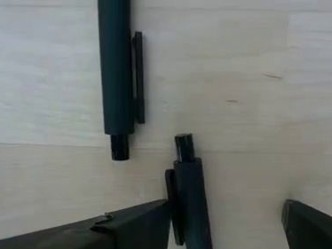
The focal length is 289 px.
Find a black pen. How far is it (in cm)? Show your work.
Location: (196, 239)
Edges: (174, 229), (210, 225)
Size in pixels = √((210 − 174)² + (229 − 225)²) = 36 px
Actual size ≈ 1.4 cm
Depth = focal length × actual size / size in pixels = 289 × 1.4 / 36 = 11.2 cm
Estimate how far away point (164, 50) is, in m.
0.099
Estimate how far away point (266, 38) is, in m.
0.097
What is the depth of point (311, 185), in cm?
10.8
